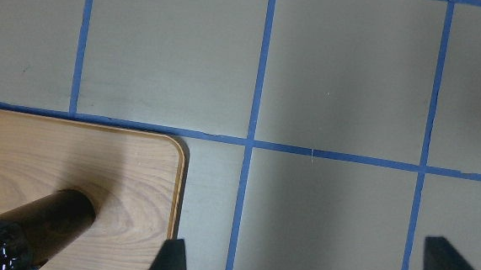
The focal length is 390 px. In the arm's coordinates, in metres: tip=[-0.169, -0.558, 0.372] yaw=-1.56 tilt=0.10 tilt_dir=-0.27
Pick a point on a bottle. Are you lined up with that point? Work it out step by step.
Bottle: at (43, 228)
Where the gripper would land: (273, 146)
Gap right in the image ~ -0.251 m
Gap up in the image ~ -0.072 m
Image right, in the arm's axes = (cos(yaw), sin(yaw)) = (cos(-1.56), sin(-1.56)) = (0.011, -1.000)
Image up, in the arm's axes = (-sin(yaw), cos(yaw)) = (1.000, 0.011)
Move = gap right * image right + gap up * image up = -0.251 * (0.011, -1.000) + (-0.072) * (1.000, 0.011) = (-0.075, 0.250) m
New position = tip + move = (-0.169, -0.558) + (-0.075, 0.250) = (-0.244, -0.308) m
Length of the move = sqrt((-0.075)**2 + 0.250**2) = 0.261 m
Lined up (within 0.02 m)? 0.261 >= 0.02, so no
